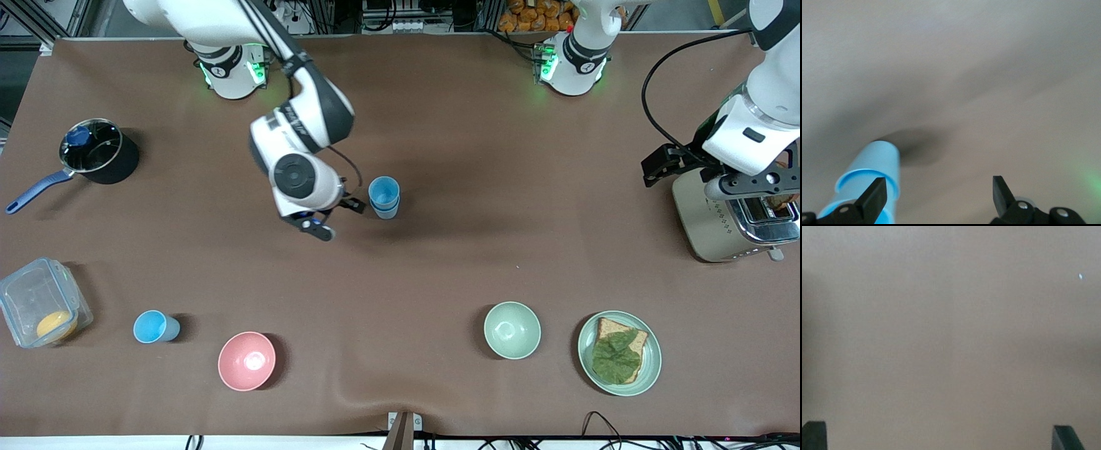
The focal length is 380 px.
From where this photo was taken, how far away is the surface at [830, 366] (centimeters)? Answer: 62.2 centimeters
Please tell me the depth of the surface at [1044, 279] as seen from the camera. Answer in centimeters. Answer: 55.7 centimeters
Between the surface at [1017, 449] and the surface at [804, 248], what's the distance (centimeters)? Answer: 45.8 centimeters
How much is the distance from the surface at [1030, 408] to the surface at [1060, 417] (centimeters)? Answer: 4.8 centimeters
What is the direct line distance between the surface at [1044, 279] and the surface at [830, 366] (centimeters)? Answer: 36.0 centimeters
Guess how far the surface at [1060, 417] is from the lens. Answer in centimeters. Answer: 60.7 centimeters
How much distance separates the camera from the surface at [804, 248] (centimeters)? Answer: 57.8 centimeters
